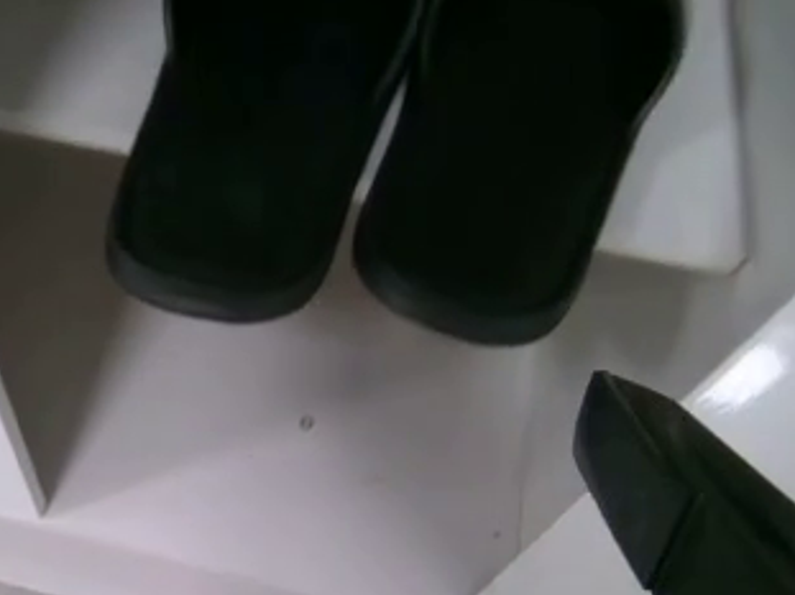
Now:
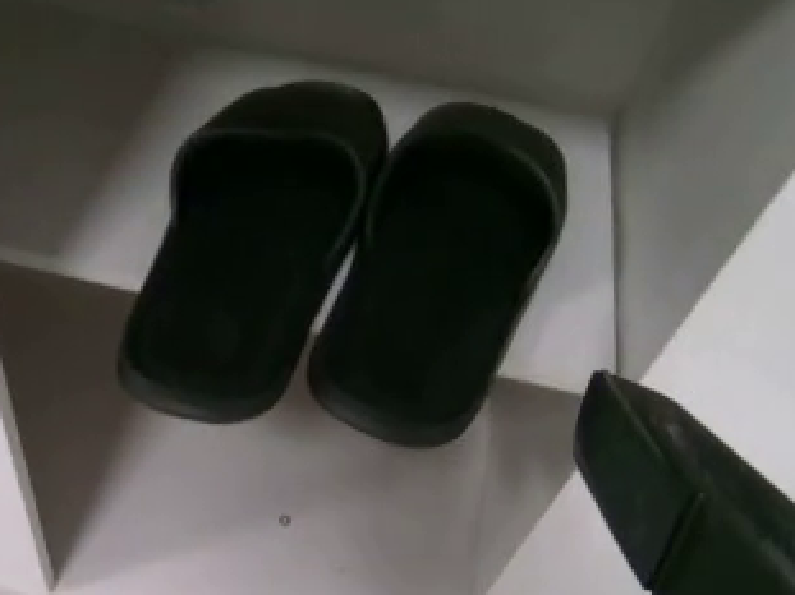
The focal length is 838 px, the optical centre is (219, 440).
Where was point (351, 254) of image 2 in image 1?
[401, 92]
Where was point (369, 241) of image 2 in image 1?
[424, 73]
